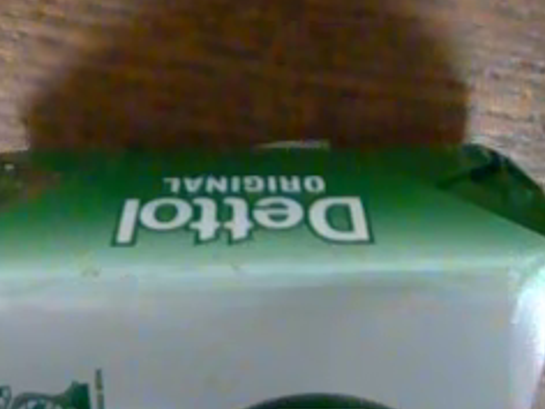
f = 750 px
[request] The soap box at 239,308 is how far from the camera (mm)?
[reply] 58 mm.
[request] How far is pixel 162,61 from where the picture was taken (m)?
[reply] I'd estimate 0.077 m.
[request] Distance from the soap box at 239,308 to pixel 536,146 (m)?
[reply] Roughly 0.043 m in a straight line.
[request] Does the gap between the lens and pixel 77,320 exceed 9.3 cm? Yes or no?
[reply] no
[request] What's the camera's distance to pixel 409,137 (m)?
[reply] Maybe 0.082 m.
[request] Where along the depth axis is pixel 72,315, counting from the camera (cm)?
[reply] The camera is 5.7 cm from pixel 72,315.
